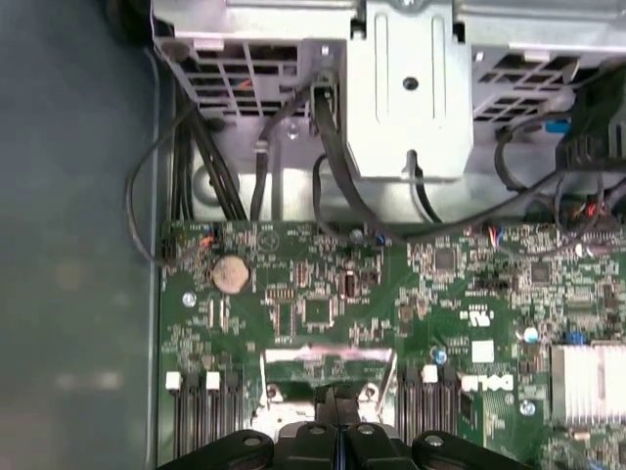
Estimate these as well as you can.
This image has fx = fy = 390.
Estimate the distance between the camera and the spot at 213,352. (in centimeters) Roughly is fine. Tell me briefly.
Approximately 22 cm.
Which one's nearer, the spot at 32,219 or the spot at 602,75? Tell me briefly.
Should be the spot at 32,219.
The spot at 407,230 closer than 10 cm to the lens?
No
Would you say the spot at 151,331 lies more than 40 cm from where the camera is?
No
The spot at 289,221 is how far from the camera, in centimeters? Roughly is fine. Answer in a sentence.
It's about 22 cm away.
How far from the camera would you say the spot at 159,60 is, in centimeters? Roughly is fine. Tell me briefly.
Somewhere near 21 cm.
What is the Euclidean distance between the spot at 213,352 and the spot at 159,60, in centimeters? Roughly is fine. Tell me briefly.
Roughly 17 cm in a straight line.
